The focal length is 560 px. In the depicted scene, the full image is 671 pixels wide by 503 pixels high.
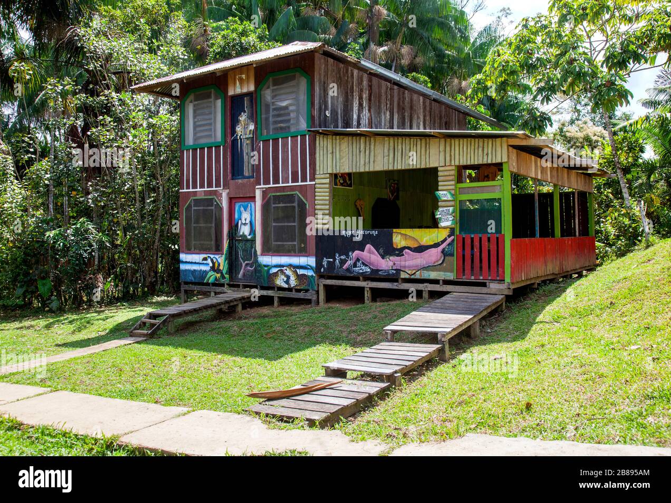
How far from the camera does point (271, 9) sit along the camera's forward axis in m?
31.9

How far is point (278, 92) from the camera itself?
1428cm

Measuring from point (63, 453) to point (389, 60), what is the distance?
99.0 ft

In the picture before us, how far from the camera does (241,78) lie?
49.2 feet

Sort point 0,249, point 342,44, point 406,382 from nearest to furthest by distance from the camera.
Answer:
point 406,382 → point 0,249 → point 342,44

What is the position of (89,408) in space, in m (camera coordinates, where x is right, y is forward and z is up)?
(-2.86, 6.52, -1.81)

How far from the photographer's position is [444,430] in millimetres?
5420

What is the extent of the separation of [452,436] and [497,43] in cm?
3263

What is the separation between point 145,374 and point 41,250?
10.1m

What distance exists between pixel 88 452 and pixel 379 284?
8.49 m

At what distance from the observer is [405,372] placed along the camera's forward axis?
769cm

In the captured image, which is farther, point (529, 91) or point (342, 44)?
point (342, 44)

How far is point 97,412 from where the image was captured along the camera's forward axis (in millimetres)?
6291

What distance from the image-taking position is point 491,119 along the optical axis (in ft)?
60.9

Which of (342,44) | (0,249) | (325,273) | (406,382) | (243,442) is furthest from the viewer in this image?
(342,44)

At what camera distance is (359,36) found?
3372cm

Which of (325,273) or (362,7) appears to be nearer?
(325,273)

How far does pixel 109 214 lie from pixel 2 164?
3.29 meters

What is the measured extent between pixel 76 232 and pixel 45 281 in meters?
1.65

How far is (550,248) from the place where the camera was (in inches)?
531

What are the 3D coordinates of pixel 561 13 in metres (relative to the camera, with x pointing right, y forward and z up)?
(5.72, 14.24, 6.00)

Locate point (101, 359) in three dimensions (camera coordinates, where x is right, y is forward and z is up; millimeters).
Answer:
(-4101, 9850, -1894)

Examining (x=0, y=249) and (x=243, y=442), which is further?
(x=0, y=249)
